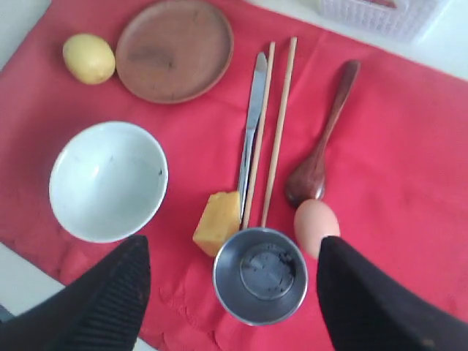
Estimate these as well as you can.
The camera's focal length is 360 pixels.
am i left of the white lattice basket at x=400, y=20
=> Yes
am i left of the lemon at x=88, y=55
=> No
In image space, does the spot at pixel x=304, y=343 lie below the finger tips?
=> Yes
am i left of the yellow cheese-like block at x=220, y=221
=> No
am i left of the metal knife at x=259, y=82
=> Yes
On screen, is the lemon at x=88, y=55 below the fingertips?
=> No
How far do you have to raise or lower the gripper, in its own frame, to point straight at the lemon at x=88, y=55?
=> 1.7 in up
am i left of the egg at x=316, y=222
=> Yes
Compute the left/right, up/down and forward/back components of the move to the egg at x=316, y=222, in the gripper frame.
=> 3.1 in to the right, then 3.8 in down, then 7.6 in forward
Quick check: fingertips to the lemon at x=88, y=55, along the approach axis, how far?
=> 13.4 in
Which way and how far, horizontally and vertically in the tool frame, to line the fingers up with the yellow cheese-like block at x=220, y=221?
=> 0.4 in to the left, then 4.2 in down
